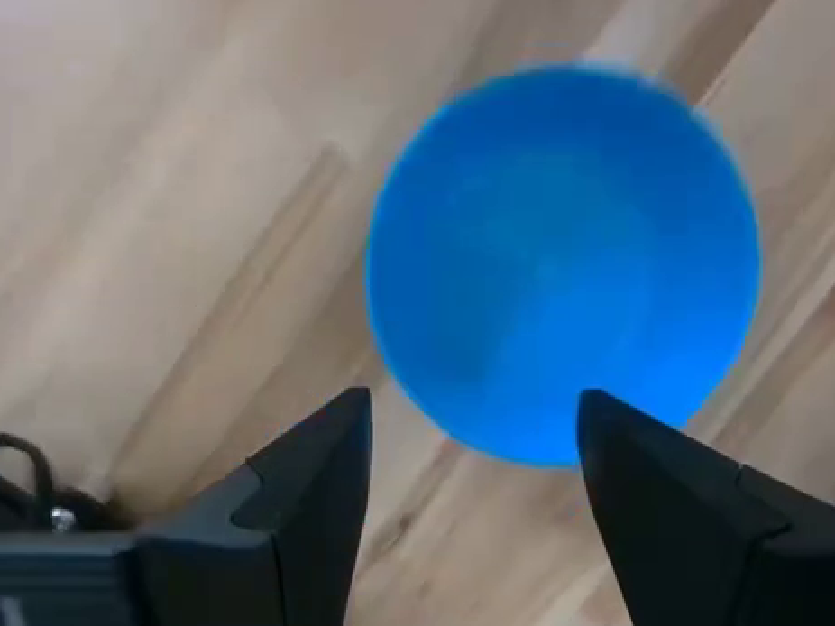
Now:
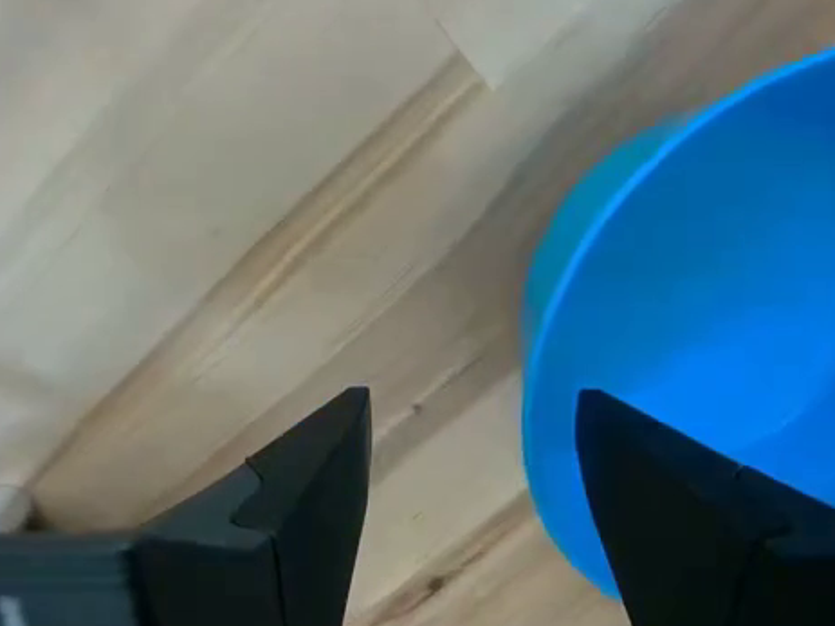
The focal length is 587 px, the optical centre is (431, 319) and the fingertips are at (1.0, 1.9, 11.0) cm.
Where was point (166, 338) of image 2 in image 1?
[187, 350]
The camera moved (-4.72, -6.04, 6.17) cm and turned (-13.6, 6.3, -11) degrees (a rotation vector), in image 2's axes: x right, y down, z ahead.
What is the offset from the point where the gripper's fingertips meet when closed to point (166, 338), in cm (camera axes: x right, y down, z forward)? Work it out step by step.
Match in image 1: (187, 350)
Lens distortion: small
Corrected for the turn = (187, 350) rotated by (13.6, -6.3, 11) degrees = (112, 150)
Parallax in y = 150 − 338 = -188 px
Pixels from centre = 150 − 319 = -169 px
Depth = (focal length × move down − pixels from centre × move ahead) / parallax = (587 × (-6.04) − (-169) × 6.17) / (-188) = (-3545.48 − (-1042.73)) / (-188) = -2502.75 / (-188) = 13.3 cm
Right of the camera = (x − centre x) × depth / focal length = (166 − 431) × 13.3 / 587 = -6.0 cm
Down from the camera = (y − centre y) × depth / focal length = (338 − 319) × 13.3 / 587 = 0.4 cm
From the fingertips = (right, down, depth) − fingertips = (-6.0, 0.4, 13.3) − (1.0, 1.9, 11.0) = (-7.0, -1.5, 2.3) cm
If I closed now, would that point be between the fingertips? no
